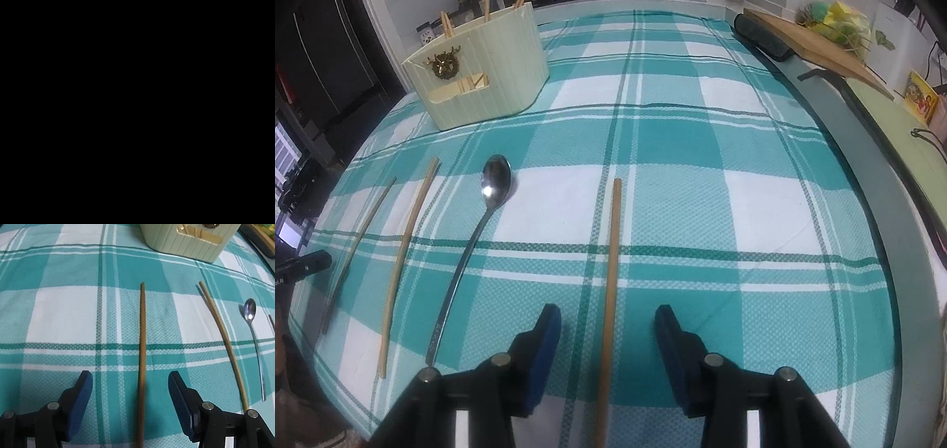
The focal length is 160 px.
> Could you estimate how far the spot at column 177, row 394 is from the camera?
4 inches.
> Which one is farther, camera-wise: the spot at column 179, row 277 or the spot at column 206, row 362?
The spot at column 179, row 277.
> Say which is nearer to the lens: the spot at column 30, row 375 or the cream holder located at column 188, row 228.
The spot at column 30, row 375.
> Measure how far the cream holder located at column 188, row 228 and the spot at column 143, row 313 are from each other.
7 inches.
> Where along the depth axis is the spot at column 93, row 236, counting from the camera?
9 inches.
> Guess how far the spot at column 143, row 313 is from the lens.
7 inches.
